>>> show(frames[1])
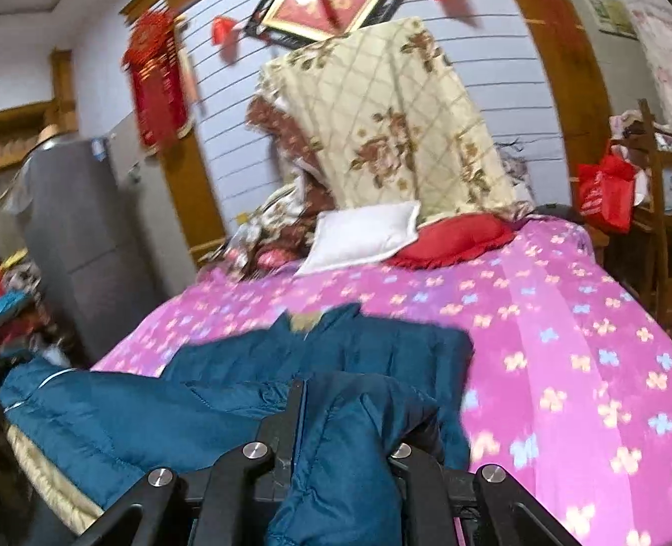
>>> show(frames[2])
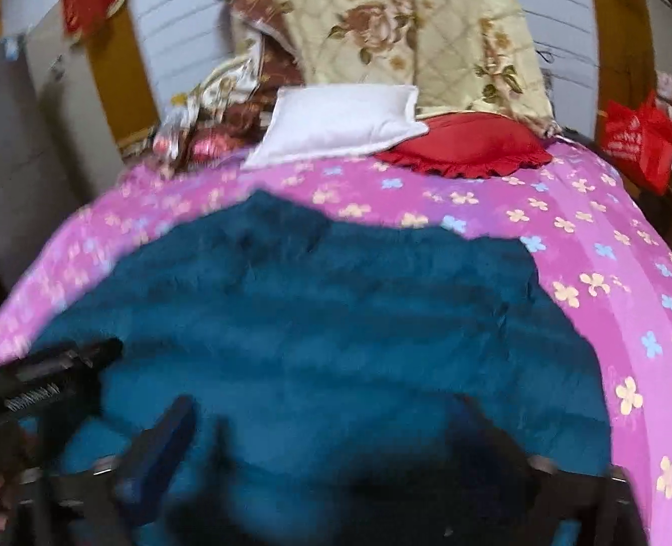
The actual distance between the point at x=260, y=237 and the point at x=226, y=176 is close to 20.9 inches.
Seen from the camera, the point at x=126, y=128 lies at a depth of 42.9 inches.
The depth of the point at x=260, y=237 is 9.0 inches.
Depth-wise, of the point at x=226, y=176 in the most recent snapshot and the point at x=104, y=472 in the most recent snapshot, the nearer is the point at x=104, y=472 in the most recent snapshot.
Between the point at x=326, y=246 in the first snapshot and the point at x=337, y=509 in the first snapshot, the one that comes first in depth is the point at x=337, y=509 in the first snapshot.
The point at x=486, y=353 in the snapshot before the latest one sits 16.1 inches from the camera.
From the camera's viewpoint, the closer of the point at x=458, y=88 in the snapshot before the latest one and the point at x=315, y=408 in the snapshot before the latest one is the point at x=315, y=408 in the snapshot before the latest one.
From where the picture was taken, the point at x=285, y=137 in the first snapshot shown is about 48.2 inches away.
